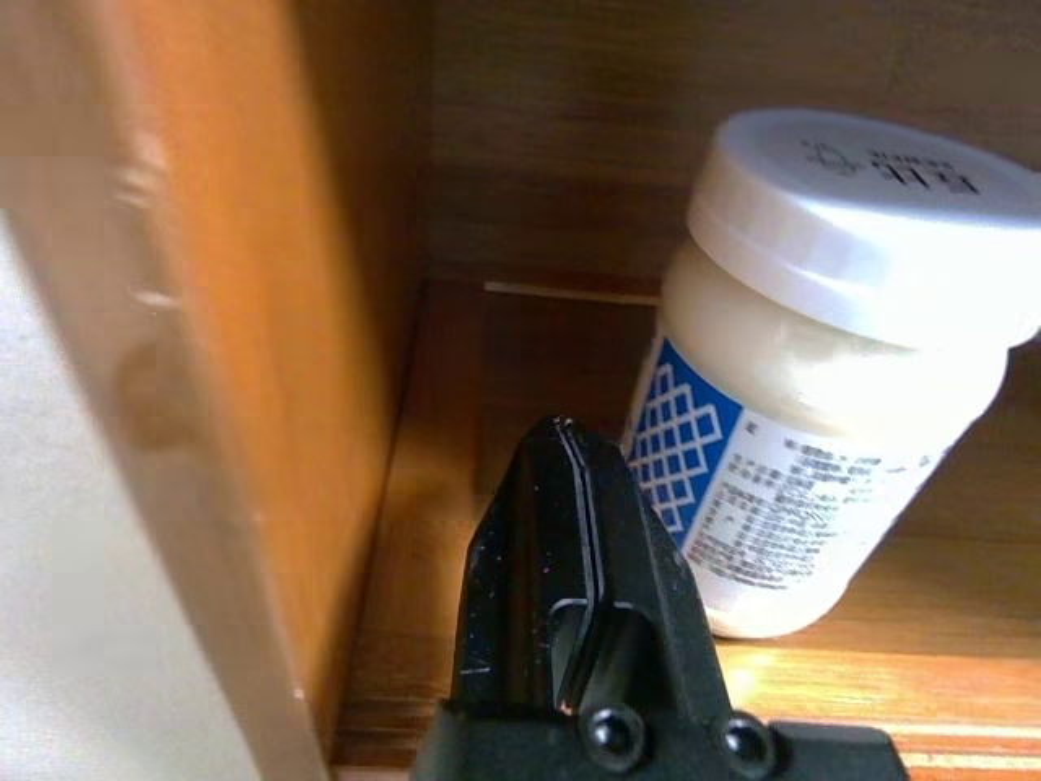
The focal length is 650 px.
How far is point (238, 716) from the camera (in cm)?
8.9
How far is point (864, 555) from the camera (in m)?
0.128
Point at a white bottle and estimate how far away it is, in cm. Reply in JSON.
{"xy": [848, 305], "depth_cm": 8.6}
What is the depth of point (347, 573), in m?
0.105
